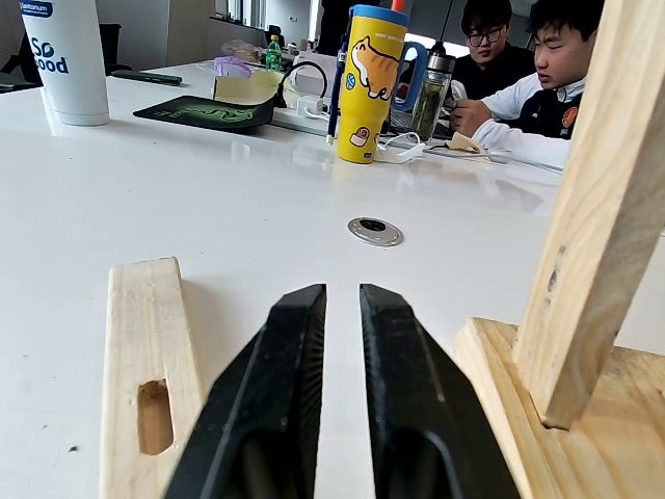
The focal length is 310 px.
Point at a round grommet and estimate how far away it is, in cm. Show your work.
Position in the image: (377, 233)
Edges: (349, 225), (402, 238)
Size in the image = √((402 - 349)² + (238 - 225)²) = 55 px
True size ≈ 5.6 cm
Distance = focal length × true size / size in the image = 310 × 5.6 / 55 = 31.6 cm
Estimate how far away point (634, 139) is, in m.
0.094
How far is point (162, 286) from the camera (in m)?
0.177
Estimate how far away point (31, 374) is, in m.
0.143
